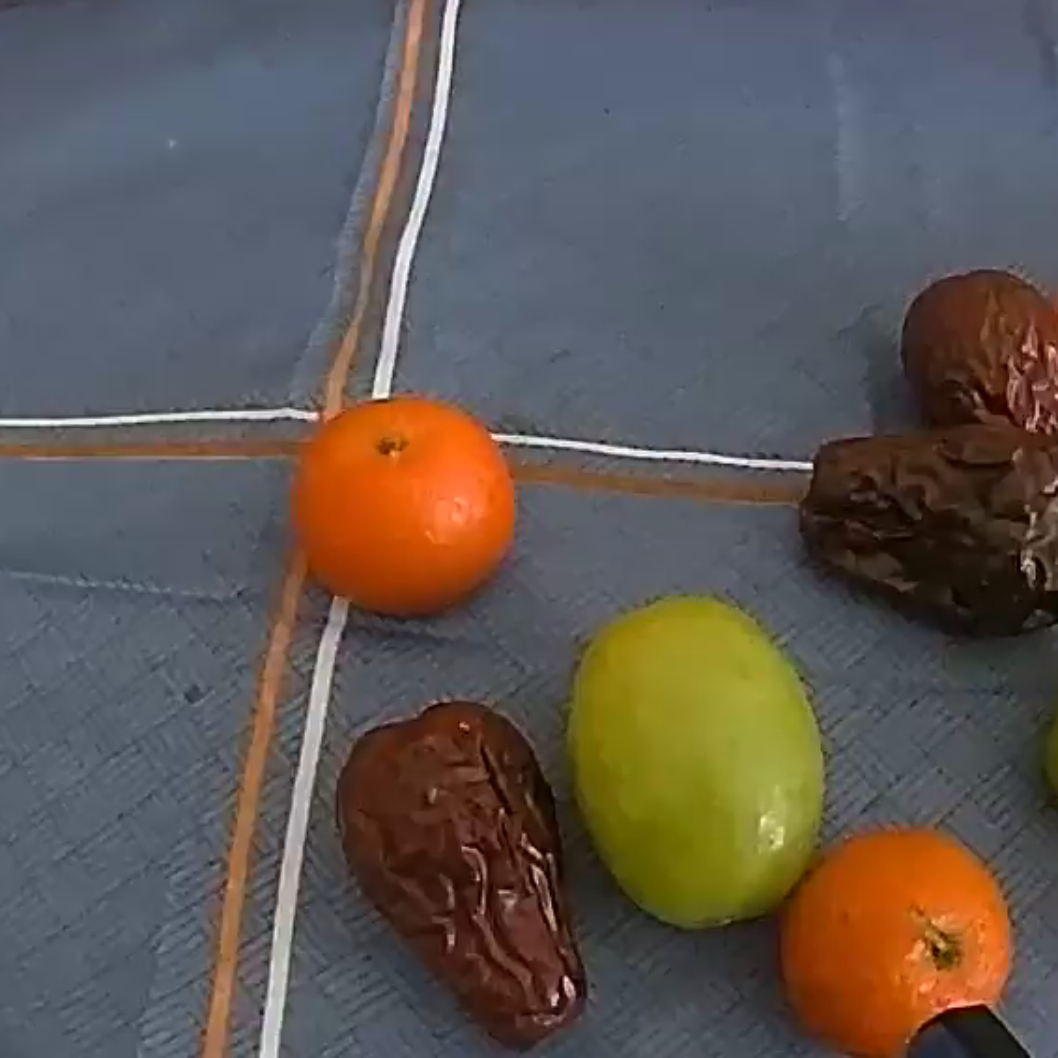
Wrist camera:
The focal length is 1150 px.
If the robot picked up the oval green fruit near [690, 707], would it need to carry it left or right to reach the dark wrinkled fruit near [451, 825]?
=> left
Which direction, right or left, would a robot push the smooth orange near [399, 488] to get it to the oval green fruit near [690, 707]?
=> right
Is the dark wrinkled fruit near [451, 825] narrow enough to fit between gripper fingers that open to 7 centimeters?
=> yes
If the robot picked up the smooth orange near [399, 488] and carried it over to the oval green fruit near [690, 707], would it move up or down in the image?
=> down
